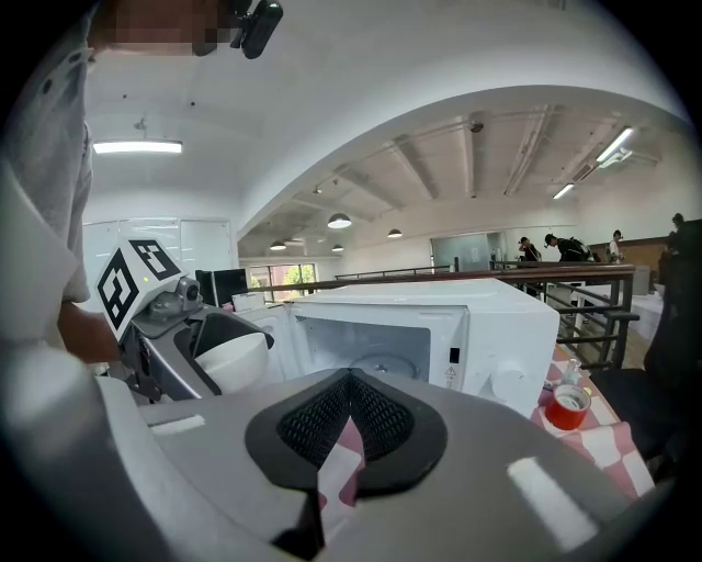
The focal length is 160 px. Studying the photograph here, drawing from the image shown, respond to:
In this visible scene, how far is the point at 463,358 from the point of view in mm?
162

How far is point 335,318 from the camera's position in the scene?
28.4 cm

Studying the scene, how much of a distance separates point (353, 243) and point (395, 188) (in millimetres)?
2201

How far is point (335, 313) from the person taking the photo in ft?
0.925

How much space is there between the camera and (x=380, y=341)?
1.709 ft

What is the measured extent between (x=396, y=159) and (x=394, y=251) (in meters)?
2.739

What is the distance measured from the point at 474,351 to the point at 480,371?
25 millimetres

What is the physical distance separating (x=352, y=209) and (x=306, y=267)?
231.0 centimetres

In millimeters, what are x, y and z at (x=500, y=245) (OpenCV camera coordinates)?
(4306, -1083, 3800)

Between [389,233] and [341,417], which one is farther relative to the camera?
[389,233]

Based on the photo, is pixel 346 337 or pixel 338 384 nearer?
pixel 338 384

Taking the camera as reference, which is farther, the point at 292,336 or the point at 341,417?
the point at 292,336

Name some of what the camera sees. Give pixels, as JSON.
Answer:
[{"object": "small bottle", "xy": [568, 373]}, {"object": "red tape roll", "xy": [566, 407]}, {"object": "glass turntable", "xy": [382, 367]}, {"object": "bowl", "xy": [231, 360]}]

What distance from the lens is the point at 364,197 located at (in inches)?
162.18

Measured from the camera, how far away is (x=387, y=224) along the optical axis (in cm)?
525.5

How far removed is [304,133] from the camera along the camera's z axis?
145.2 cm

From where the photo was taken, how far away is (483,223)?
156.81 inches

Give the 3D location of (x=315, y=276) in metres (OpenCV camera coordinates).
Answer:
(-1.199, -0.213, 5.311)
